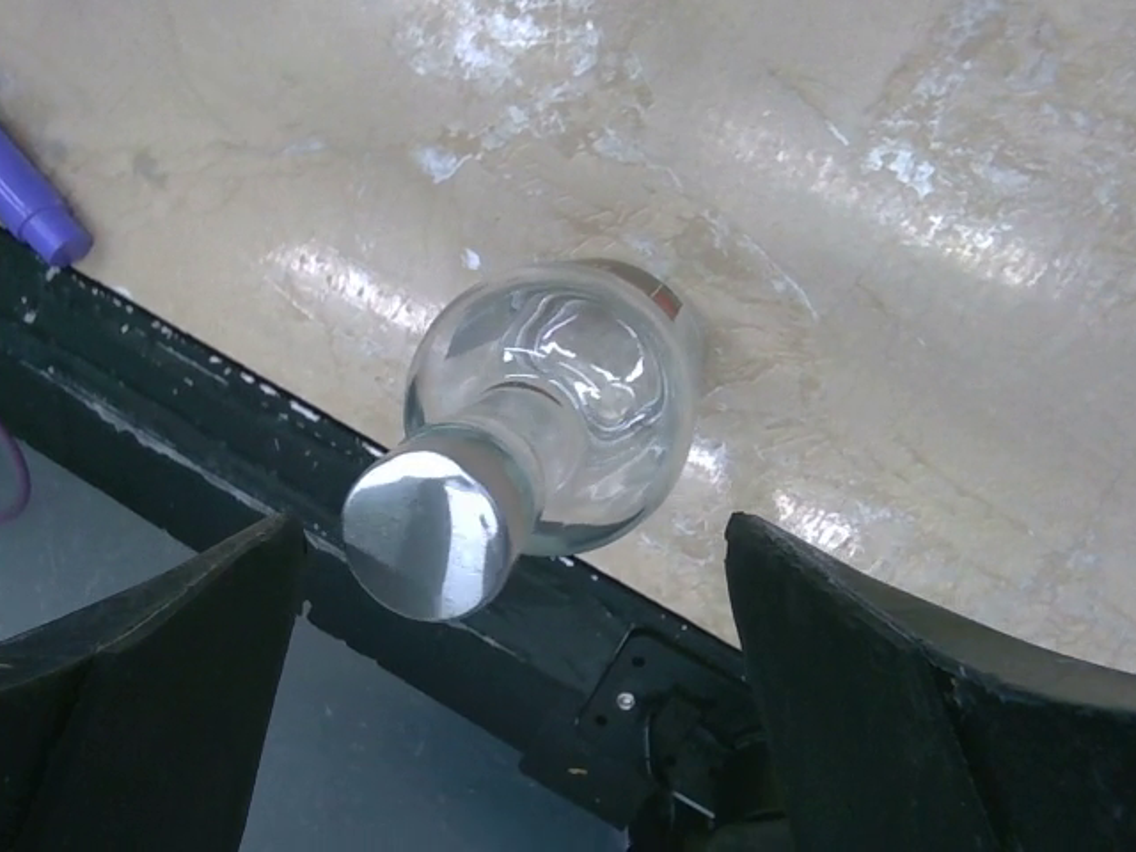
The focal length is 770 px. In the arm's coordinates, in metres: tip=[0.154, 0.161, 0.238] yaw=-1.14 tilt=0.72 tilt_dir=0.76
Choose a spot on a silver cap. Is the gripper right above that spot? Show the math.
Silver cap: at (433, 535)
Spot straight below the gripper: (506, 573)
Error right in the picture ≈ -0.010 m
Error up in the picture ≈ 0.010 m
Picture right, in the arm's axes = (cos(yaw), sin(yaw)) = (cos(-1.14), sin(-1.14)) = (0.418, -0.909)
Picture up, in the arm's axes = (-sin(yaw), cos(yaw)) = (0.909, 0.418)
Move = error right × picture right + error up × picture up = -0.010 × (0.418, -0.909) + 0.010 × (0.909, 0.418) = (0.005, 0.013) m
Goal = tip + move = (0.154, 0.161) + (0.005, 0.013) = (0.159, 0.174) m
Length of the move = √(0.005² + 0.013²) = 0.014 m
Lined up (within 0.02 m)? 0.014 < 0.02, so yes
